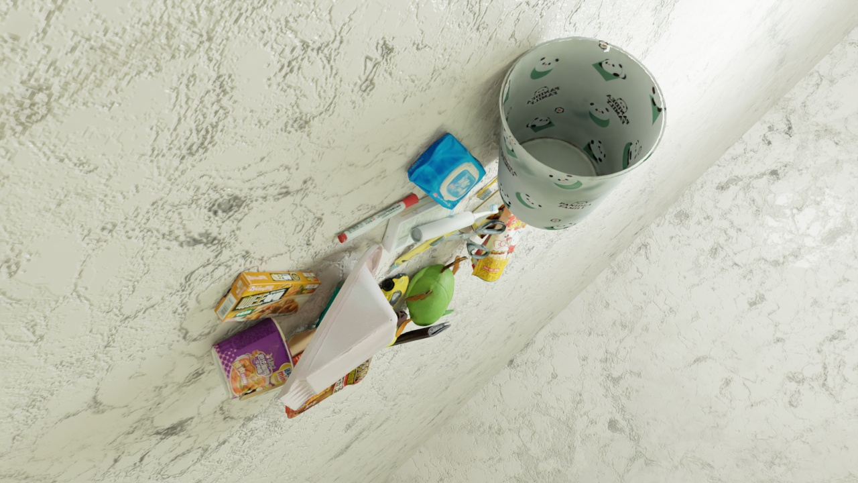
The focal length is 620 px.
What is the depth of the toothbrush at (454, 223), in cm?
107.8
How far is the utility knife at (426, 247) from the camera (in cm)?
113.0
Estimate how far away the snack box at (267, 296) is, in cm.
88.9
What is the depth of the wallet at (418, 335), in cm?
132.9
